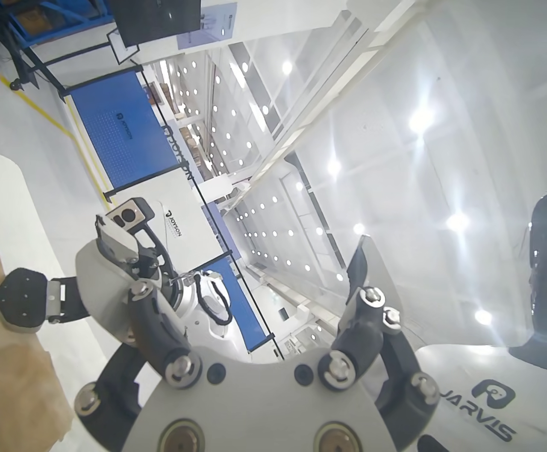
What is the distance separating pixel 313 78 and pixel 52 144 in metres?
4.853

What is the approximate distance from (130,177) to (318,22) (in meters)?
4.080

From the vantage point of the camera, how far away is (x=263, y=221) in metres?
8.152

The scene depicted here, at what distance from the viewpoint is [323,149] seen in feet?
17.583

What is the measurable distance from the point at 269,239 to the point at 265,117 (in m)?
4.373

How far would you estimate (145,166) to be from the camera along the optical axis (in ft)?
8.844

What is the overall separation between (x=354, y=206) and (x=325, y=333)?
3.880 meters

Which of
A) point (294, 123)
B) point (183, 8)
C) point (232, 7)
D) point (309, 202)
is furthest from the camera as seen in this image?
point (309, 202)

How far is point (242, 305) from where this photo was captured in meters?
2.951

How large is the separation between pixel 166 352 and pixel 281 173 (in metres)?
6.688

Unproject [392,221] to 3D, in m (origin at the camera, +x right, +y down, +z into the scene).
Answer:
(2.880, -0.194, 4.411)

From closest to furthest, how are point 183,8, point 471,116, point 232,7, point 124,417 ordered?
point 124,417 → point 183,8 → point 232,7 → point 471,116

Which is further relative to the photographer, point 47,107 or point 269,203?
point 269,203

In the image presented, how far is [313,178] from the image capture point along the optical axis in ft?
19.278

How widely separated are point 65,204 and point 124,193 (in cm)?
100.0

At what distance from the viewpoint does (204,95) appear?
5.704 meters

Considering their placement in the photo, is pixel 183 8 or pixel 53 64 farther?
pixel 53 64

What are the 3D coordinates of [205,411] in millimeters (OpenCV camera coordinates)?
(-15, 48, 52)

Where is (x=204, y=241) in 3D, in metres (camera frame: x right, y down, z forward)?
(-0.792, 0.163, 2.852)

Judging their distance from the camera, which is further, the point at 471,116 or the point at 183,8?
the point at 471,116

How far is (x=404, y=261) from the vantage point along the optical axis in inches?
172.58

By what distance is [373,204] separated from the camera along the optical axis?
15.308ft

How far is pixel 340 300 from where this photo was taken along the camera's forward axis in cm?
617.2
